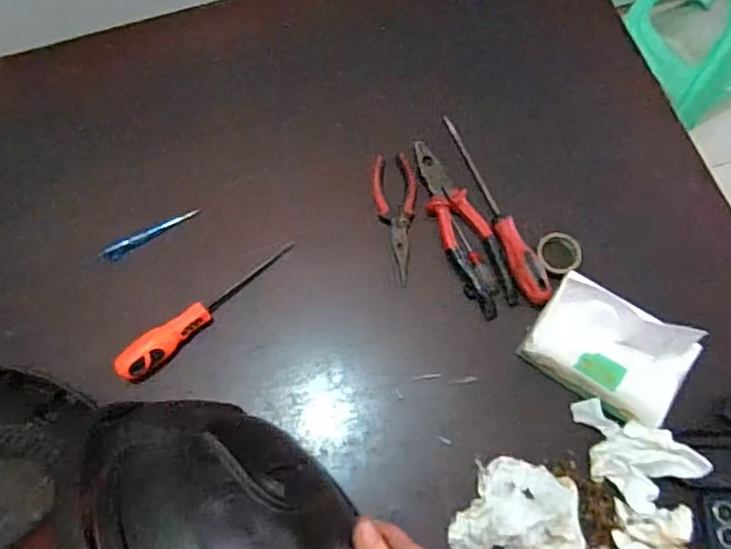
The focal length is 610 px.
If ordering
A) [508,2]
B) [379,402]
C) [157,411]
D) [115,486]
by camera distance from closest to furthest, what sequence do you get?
[115,486] < [157,411] < [379,402] < [508,2]

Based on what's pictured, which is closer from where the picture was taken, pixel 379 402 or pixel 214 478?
pixel 214 478

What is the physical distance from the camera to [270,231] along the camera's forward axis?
0.726m

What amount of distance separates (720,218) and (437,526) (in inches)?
18.35

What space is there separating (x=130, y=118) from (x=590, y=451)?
0.645m

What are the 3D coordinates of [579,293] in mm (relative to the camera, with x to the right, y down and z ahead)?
(202, 18, 575)

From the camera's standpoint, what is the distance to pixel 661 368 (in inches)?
22.05

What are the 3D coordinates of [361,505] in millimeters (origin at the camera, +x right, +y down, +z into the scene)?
(-4, 223, 588)

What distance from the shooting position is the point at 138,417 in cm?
42.6

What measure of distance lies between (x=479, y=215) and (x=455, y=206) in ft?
0.092

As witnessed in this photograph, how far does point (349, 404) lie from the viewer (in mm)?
619

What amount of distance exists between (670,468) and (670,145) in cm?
38.3

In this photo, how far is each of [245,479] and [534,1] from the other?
0.711 metres

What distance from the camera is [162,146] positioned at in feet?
2.428

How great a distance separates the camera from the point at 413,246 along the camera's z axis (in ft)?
2.197

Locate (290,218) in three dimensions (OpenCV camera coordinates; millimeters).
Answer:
(-90, -67, 735)

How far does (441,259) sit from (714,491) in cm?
33.9

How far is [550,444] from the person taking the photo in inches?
23.50

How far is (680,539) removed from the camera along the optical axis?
546 millimetres

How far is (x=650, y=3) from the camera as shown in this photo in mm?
1457

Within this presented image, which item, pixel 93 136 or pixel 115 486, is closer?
pixel 115 486

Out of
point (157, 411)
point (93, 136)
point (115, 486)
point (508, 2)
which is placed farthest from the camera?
point (508, 2)

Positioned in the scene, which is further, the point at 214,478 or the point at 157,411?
the point at 157,411
